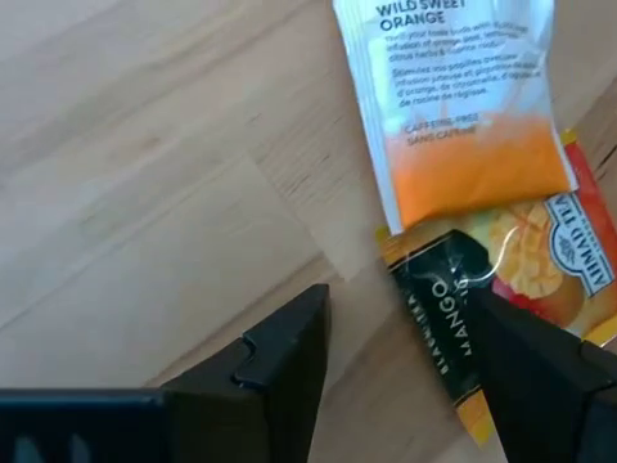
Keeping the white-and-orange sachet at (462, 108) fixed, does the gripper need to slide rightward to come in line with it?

yep

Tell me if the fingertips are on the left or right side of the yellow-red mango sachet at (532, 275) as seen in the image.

left

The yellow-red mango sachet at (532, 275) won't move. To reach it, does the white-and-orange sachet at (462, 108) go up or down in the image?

down

